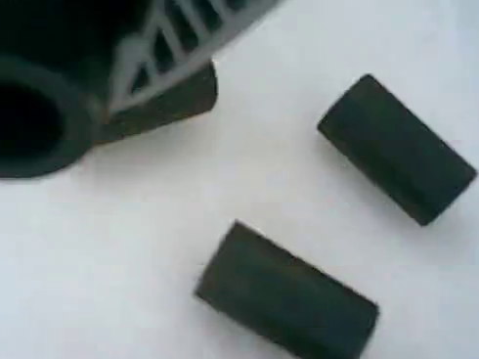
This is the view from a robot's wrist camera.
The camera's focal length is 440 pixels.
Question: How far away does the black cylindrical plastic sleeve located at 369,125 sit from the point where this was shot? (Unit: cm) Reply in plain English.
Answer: Estimated at 17.1 cm.

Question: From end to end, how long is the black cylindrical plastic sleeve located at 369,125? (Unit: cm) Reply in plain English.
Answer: It's 5.9 cm long.

